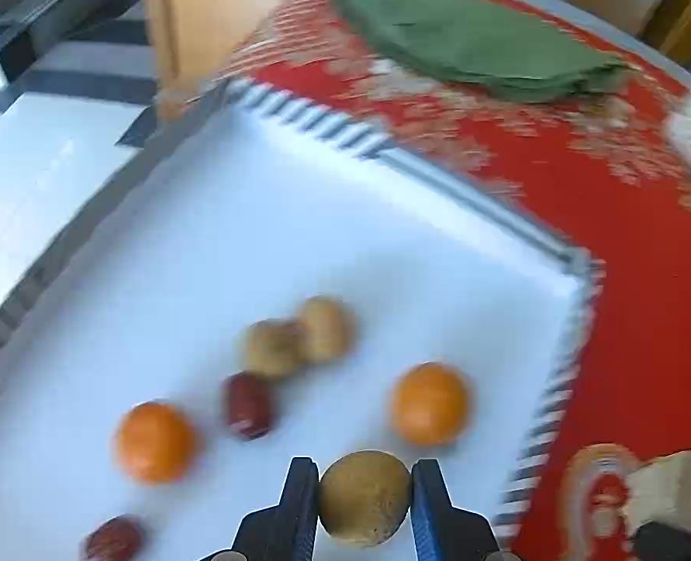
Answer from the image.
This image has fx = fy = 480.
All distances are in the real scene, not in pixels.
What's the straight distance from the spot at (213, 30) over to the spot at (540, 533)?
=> 117.9 cm
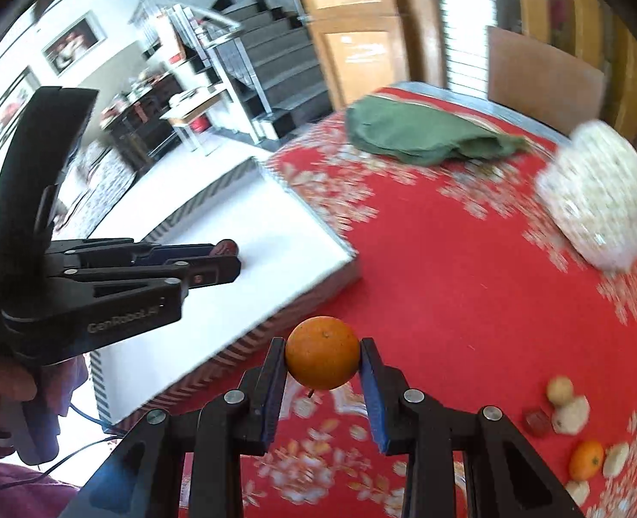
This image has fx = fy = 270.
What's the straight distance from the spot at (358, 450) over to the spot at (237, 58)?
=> 221.4 cm
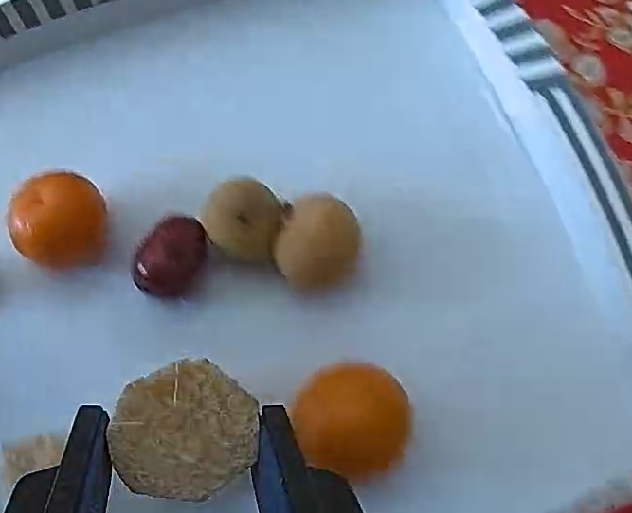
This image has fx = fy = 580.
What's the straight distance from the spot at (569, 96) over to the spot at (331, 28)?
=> 9.7 cm
